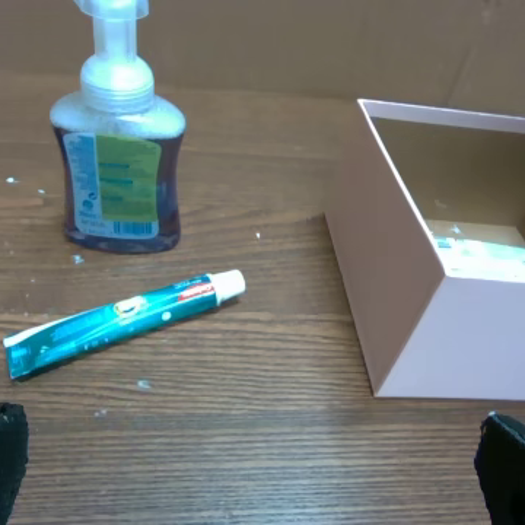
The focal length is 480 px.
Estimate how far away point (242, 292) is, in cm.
31.5
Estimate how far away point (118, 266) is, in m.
0.33
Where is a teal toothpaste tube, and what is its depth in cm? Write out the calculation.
Pixel: (80, 334)
Opposite edges: (7, 360), (240, 275)
Apparent span = √((240 - 7)² + (360 - 275)²) = 248 px
Real span ≈ 14.5 cm
Distance = focal length · real span / apparent span = 480 · 14.5 / 248 = 28.1 cm
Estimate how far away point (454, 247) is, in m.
0.35
